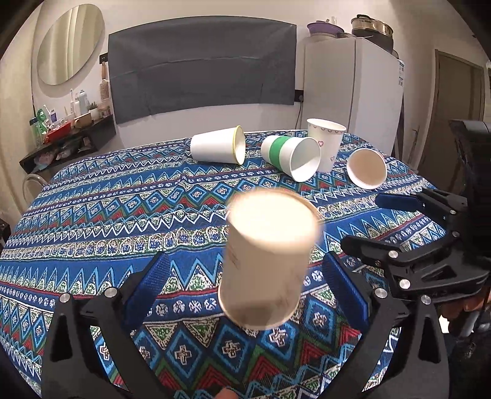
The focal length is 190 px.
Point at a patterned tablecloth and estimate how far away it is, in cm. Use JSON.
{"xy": [123, 199], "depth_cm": 25.5}
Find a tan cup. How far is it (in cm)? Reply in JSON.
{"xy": [266, 260], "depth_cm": 8.8}
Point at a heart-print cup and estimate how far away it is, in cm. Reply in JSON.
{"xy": [326, 144], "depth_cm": 29.3}
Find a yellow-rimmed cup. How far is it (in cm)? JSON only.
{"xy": [220, 149], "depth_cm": 31.3}
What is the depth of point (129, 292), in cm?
6.7
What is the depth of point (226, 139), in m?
0.305
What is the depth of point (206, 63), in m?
0.865
